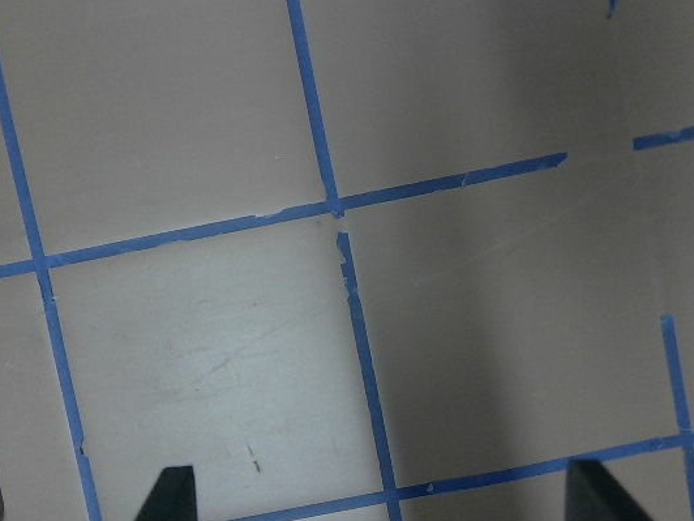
Give the depth of point (651, 473) relative to the camera. [metres] Just the number.
Answer: 0.497
Estimate the distance from the camera to point (380, 41). [metres] Just the number.
Answer: 0.472
What's the distance to point (572, 307) from the camera position? [metres] Just the number.
Answer: 0.487
what is distance of point (438, 42) to the camera
[metres] Just the number.
Answer: 0.473
Need depth of point (86, 263) from the camera. [metres] Just the number.
Answer: 0.479
Range to point (431, 150)? [metres] Just the number.
Answer: 0.478
Give me the range from the camera to point (274, 333). [metres] Just the number.
Answer: 0.485
